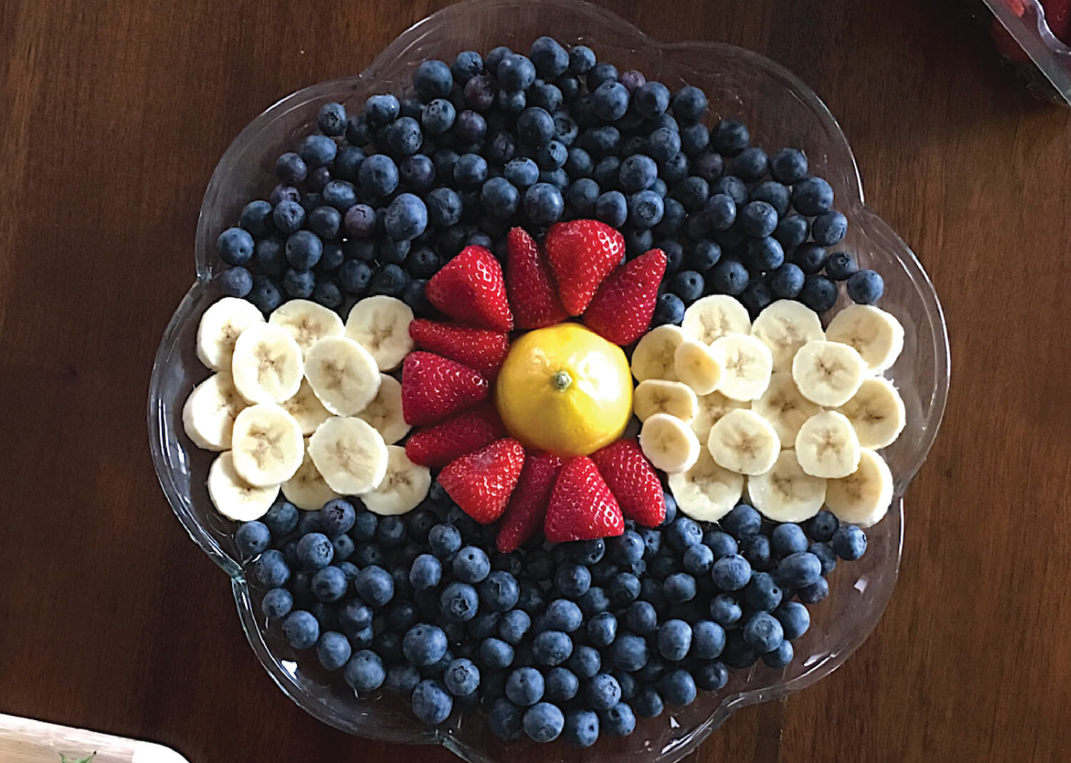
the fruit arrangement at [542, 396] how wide ~29.8cm
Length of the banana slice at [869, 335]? ~3.2cm
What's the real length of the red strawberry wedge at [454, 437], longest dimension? ~4.3cm
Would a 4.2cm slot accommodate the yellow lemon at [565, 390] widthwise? nope
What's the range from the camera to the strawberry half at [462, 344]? ~62.4cm
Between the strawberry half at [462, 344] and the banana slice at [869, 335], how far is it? ~17.4cm
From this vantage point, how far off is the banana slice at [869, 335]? ~62.8cm
